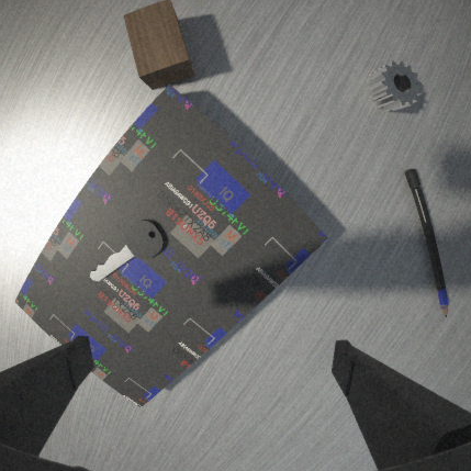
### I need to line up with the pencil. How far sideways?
right 14.9 centimetres

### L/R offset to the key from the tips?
left 4.7 centimetres

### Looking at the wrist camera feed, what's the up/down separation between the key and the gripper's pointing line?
up 3.7 centimetres

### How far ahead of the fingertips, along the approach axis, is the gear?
5.1 centimetres

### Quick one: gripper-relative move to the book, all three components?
left 1.1 centimetres / up 2.7 centimetres / forward 6.2 centimetres

